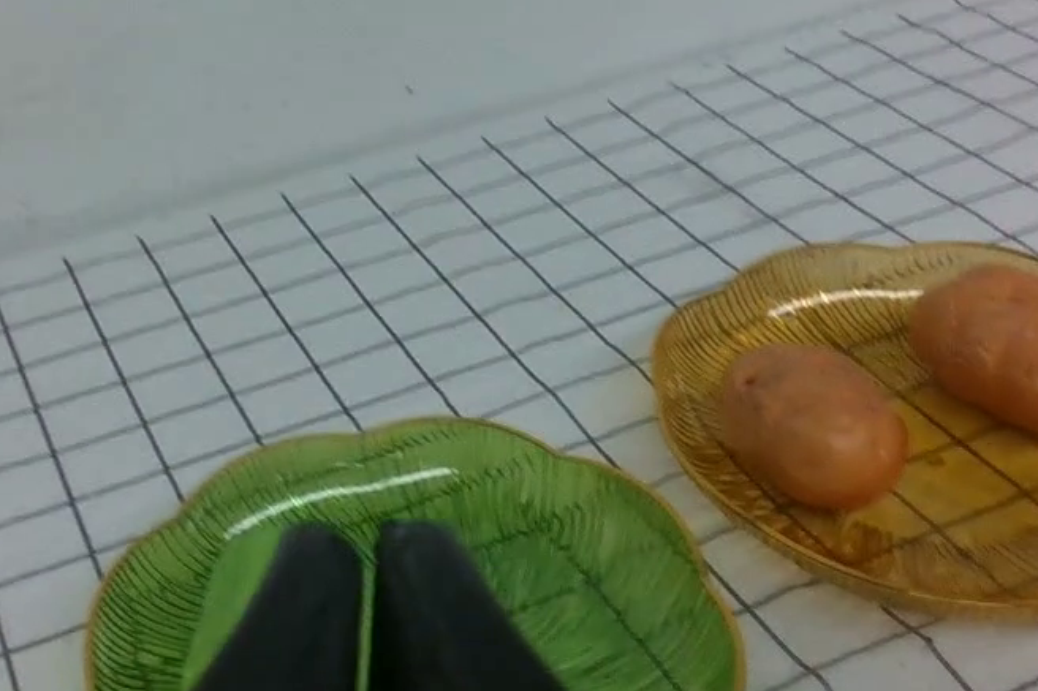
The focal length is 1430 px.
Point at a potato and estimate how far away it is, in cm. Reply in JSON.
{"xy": [810, 421], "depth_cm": 59.7}
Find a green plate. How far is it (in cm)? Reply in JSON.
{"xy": [578, 543], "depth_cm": 60.8}
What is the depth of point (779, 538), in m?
0.586
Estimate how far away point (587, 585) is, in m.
0.598
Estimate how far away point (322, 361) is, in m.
0.754
